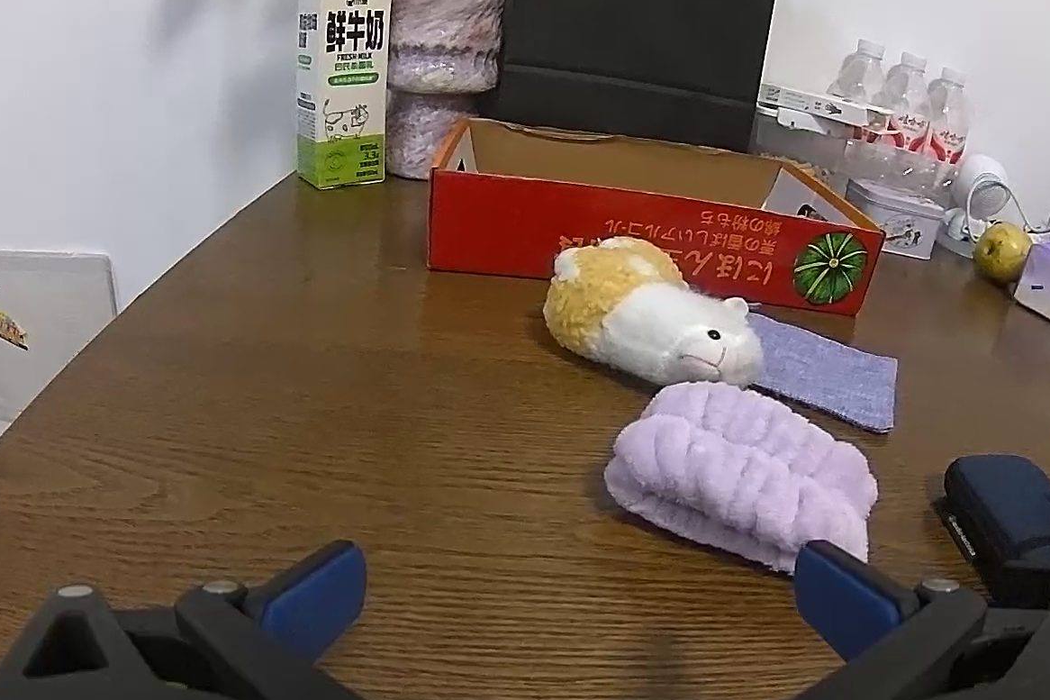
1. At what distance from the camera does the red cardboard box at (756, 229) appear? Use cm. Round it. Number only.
44
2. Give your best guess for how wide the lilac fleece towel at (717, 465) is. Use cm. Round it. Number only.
6
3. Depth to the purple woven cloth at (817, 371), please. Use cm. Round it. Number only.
39
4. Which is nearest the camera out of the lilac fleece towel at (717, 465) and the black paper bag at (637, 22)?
lilac fleece towel
